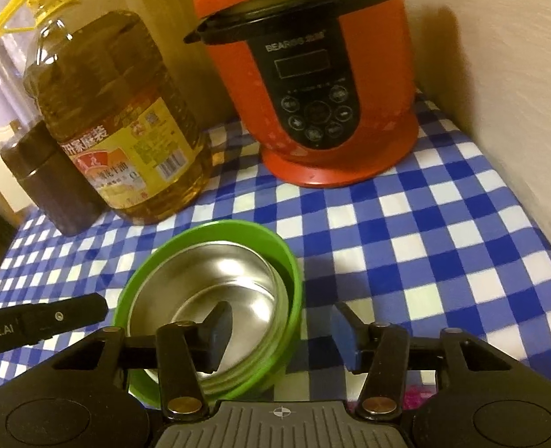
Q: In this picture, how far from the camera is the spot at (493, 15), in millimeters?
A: 207
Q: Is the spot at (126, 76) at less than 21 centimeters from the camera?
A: nope
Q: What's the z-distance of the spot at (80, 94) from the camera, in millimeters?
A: 297
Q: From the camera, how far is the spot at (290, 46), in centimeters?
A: 24.1
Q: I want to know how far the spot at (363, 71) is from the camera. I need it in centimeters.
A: 26.0
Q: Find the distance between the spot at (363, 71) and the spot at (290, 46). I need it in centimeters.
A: 6.8
